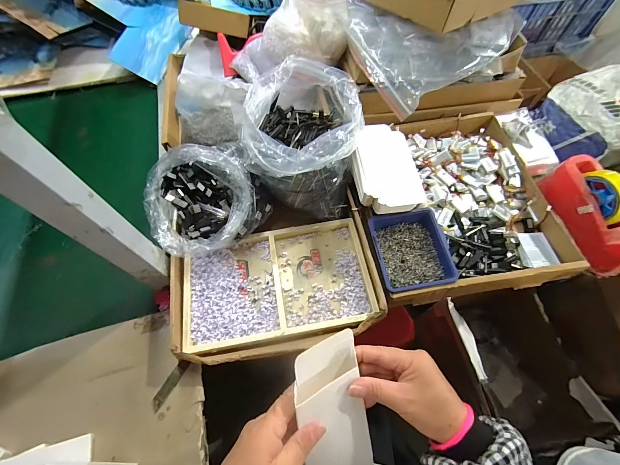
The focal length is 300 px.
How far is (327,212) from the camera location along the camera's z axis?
0.563 m

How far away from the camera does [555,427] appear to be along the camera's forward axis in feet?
2.783

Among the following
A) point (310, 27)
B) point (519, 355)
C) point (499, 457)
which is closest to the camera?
point (499, 457)

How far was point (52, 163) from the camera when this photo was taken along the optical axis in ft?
0.970

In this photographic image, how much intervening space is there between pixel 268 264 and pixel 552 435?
0.987 metres

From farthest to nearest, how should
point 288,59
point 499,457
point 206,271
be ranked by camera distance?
point 206,271, point 288,59, point 499,457

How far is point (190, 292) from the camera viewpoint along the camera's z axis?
521 millimetres

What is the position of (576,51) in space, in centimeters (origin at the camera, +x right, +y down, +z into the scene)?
(145.5, -98.9, 161.0)

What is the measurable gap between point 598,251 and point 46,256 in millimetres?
1034

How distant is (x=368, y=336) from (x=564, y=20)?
204.8 cm

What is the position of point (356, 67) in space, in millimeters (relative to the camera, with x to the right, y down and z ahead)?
(97, -348, 621)

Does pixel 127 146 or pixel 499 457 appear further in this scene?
pixel 127 146

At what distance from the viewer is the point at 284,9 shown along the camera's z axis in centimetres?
65.4

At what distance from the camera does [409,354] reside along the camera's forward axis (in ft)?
0.953

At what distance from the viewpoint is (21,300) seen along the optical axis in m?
0.566

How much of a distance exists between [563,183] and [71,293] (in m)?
0.959

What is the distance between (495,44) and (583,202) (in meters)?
0.342

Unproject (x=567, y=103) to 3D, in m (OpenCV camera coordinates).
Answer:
(0.954, -0.477, 1.092)

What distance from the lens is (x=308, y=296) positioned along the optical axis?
52.8 cm

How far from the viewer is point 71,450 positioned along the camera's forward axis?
413mm

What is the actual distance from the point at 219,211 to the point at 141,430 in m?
0.374

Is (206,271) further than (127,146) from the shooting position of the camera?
No

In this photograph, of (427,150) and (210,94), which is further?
(210,94)
